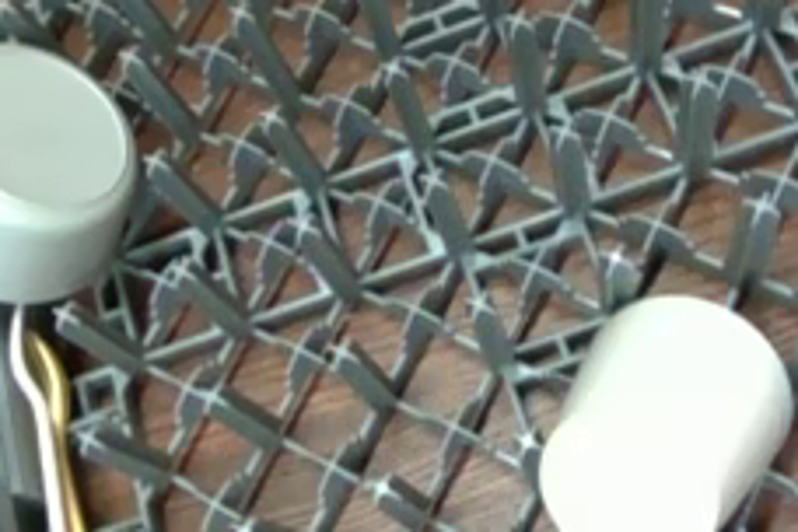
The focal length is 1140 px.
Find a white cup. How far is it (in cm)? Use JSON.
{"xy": [666, 442], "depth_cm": 34.9}
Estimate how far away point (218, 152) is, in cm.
55.9
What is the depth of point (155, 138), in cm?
57.9
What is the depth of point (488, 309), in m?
0.460
